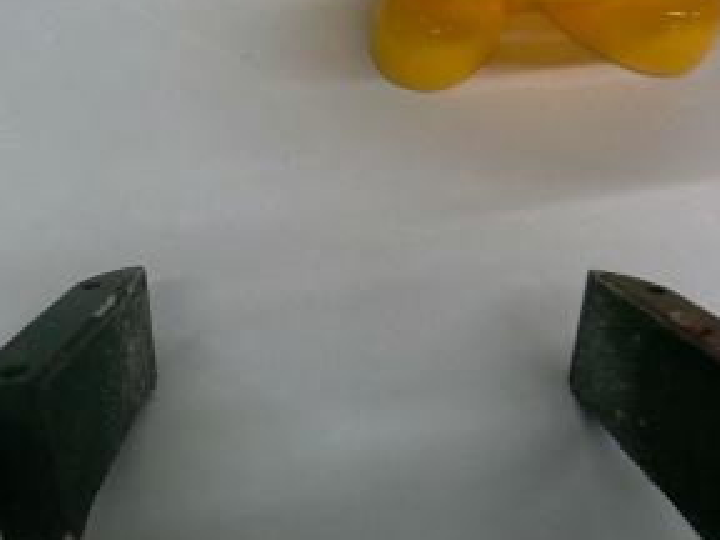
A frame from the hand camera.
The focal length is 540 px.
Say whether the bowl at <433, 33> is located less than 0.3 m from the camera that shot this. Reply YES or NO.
YES
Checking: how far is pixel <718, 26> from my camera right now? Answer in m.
0.142 m
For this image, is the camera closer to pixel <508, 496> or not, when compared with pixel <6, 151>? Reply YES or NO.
YES
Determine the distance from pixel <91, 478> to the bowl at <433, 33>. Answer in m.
0.117 m
